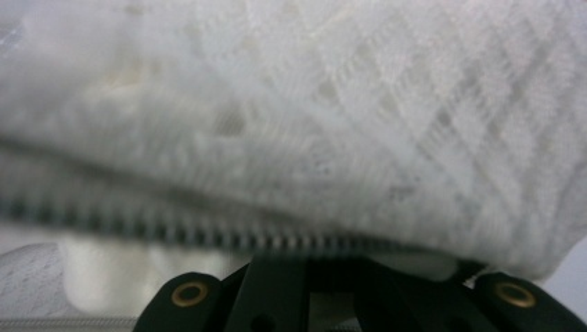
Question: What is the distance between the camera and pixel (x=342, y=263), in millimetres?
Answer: 76

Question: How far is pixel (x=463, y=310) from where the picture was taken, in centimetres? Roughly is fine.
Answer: 5

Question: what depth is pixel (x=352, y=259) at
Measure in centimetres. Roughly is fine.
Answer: 8

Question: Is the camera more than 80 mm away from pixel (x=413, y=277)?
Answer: no

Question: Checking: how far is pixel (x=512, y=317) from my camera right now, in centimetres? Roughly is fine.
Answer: 5

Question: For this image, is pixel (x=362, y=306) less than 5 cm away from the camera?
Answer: no

